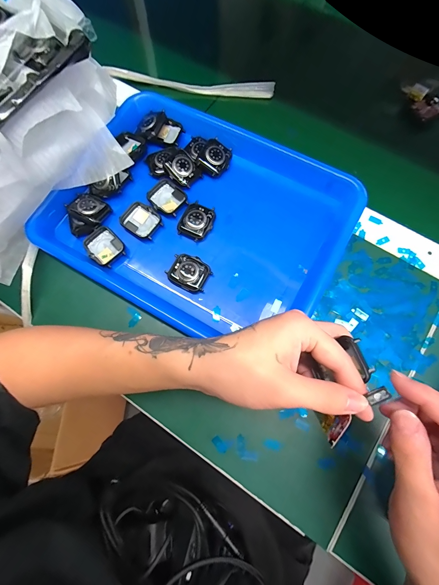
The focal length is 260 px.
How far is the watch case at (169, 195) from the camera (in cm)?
32.4
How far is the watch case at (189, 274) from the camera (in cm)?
30.2
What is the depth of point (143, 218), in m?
0.313
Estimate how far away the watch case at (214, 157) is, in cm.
33.3
